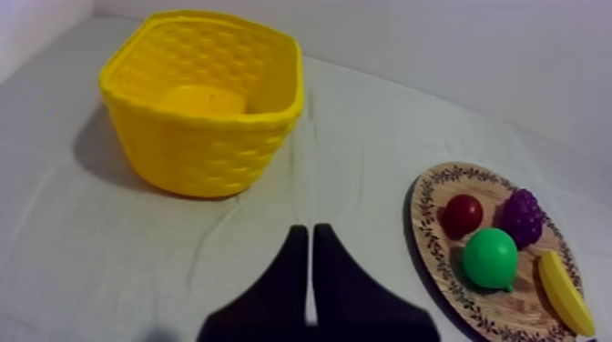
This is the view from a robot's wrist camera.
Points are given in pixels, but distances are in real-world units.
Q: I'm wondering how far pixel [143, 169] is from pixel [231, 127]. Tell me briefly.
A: Around 118 millimetres, point to point.
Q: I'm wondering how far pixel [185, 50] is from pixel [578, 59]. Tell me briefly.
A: Around 857 millimetres, point to point.
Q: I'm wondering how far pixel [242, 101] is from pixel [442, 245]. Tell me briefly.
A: Around 326 millimetres, point to point.
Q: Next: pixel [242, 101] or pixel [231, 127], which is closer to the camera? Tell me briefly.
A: Should be pixel [231, 127].
